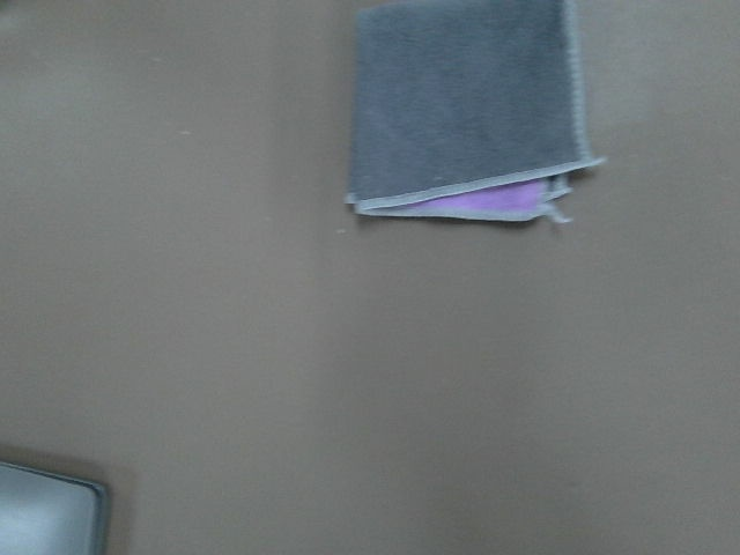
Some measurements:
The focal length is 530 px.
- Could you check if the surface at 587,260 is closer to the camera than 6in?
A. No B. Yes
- A.
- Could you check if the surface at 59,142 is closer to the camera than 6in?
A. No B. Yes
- A.
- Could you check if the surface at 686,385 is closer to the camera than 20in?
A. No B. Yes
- B.
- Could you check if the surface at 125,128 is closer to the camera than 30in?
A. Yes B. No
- A.
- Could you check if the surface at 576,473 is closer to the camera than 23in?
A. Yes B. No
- A.
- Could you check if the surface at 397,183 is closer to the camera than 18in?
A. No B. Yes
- B.
